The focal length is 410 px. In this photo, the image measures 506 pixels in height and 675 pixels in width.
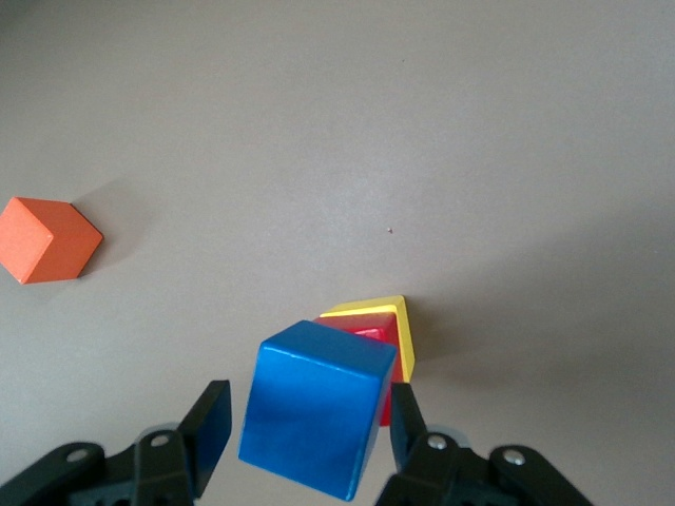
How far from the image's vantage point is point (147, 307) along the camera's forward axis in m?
0.344

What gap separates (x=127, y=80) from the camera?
1.122 feet

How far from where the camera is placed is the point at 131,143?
343 millimetres

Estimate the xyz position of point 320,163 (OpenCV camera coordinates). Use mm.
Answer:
(-15, -67, 303)

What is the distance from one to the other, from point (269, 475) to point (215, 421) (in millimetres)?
217

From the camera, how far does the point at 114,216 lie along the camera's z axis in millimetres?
349

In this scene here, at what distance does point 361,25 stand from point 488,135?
0.399ft

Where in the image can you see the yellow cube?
(405, 329)

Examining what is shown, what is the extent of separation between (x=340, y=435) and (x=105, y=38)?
0.378 m

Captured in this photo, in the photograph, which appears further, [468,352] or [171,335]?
[171,335]

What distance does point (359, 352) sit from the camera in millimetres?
168

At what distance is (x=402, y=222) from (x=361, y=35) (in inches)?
5.47

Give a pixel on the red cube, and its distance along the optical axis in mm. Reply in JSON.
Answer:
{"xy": [366, 333], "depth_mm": 195}

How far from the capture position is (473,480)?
10.4 centimetres

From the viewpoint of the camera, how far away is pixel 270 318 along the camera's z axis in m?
0.316

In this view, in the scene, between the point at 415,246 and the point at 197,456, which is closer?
the point at 197,456

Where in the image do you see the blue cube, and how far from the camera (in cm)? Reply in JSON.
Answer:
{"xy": [316, 420], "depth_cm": 14.9}

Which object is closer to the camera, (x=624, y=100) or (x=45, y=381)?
(x=624, y=100)

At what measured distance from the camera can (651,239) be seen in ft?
0.827

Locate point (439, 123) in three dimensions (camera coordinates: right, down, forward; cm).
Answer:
(6.8, -9.0, 28.1)
